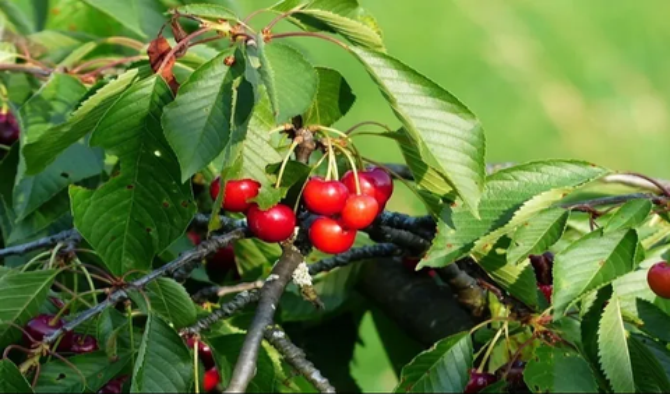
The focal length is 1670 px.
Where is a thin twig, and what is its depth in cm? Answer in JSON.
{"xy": [150, 278], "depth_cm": 73.8}
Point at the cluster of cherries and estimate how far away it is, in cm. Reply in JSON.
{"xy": [318, 201], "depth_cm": 73.3}
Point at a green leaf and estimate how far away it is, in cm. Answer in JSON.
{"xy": [136, 186], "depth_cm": 73.2}
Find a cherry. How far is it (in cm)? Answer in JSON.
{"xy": [236, 193], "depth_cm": 73.4}
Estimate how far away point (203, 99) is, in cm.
68.2
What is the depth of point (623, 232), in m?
0.709
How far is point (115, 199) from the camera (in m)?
0.739
